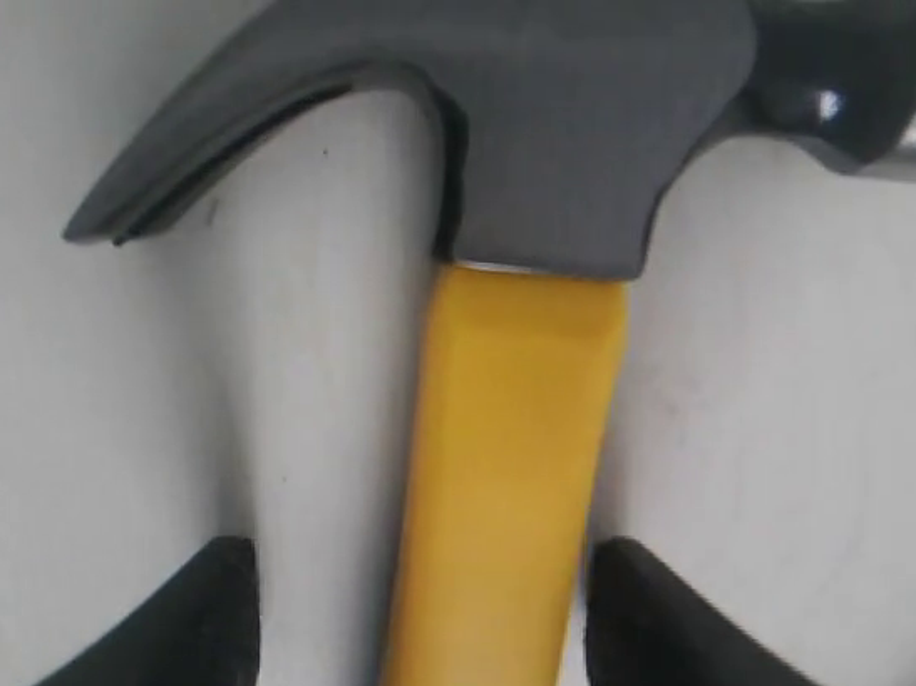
- How far do you have to raise or lower the gripper, in its own frame, to point straight at the hammer seen at (x=570, y=107)? Reply in plain English.
- Measured in the wrist cam image, the hammer seen at (x=570, y=107)'s vertical distance from the end effector's aim line is 6.8 cm up.
- Which way must you shift to be aligned with the hammer seen at (x=570, y=107): left or right? Reply in plain English.
- Horizontally, the hammer seen at (x=570, y=107) is offset from the gripper to the right.
